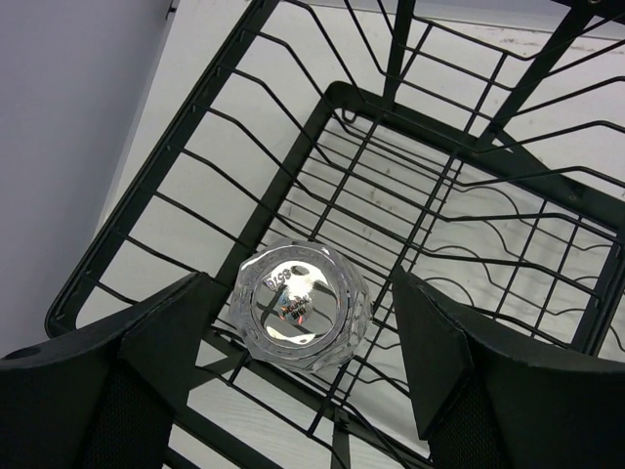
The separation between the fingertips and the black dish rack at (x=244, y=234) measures 223 mm.
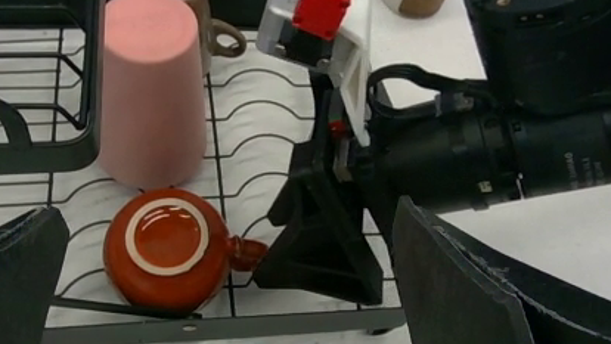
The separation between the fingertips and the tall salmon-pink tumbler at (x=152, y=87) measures 214 mm.
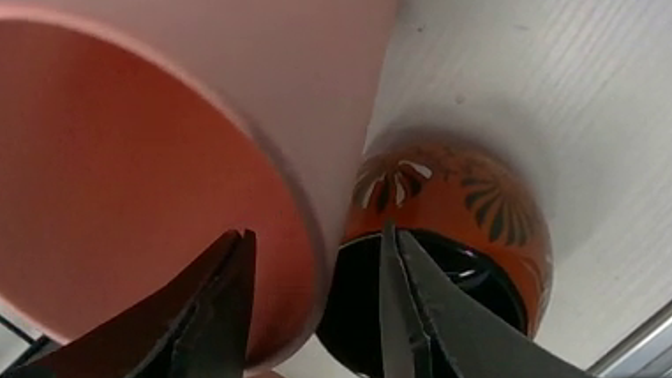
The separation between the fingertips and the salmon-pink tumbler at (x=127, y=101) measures 57 mm.
